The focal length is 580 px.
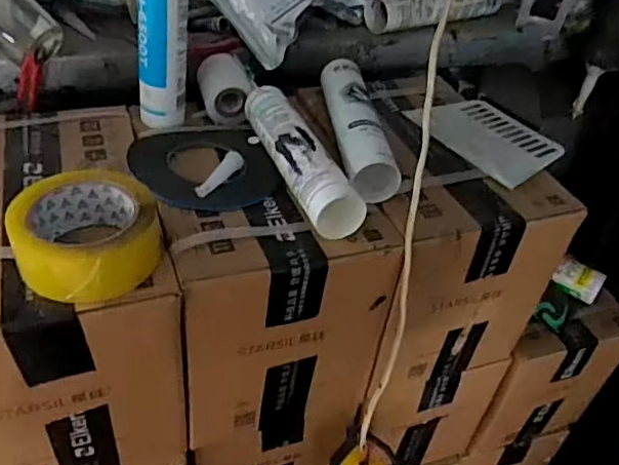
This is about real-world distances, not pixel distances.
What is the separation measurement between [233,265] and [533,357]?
0.487m

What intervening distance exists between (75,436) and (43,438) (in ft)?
0.088

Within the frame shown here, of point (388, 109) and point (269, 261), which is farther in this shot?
point (388, 109)

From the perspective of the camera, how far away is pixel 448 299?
23.99 inches

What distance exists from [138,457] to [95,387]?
0.455ft

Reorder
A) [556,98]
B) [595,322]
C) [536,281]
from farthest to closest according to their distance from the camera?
1. [556,98]
2. [595,322]
3. [536,281]

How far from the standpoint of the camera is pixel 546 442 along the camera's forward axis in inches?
37.54

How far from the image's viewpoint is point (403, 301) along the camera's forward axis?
0.549 m

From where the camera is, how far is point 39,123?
607 millimetres

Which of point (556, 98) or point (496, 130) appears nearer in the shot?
point (496, 130)

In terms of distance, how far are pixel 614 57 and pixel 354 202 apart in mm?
547

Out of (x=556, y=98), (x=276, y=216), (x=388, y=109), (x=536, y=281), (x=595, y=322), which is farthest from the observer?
(x=556, y=98)

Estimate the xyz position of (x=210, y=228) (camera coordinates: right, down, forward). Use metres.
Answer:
(-0.089, -0.004, 0.518)

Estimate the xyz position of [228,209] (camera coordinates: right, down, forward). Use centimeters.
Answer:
(-7.7, -2.1, 54.6)

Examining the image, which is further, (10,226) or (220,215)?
(220,215)

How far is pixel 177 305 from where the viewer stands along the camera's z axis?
0.456 meters

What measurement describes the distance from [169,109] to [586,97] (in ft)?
2.071

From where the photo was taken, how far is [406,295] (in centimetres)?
54.4

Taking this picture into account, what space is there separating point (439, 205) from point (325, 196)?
0.135 m

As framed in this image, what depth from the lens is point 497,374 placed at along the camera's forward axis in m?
0.771

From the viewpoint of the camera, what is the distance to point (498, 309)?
0.651 m

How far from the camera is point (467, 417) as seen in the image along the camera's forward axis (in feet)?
2.694

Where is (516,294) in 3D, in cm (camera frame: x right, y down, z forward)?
(22.9, 6.8, 64.0)
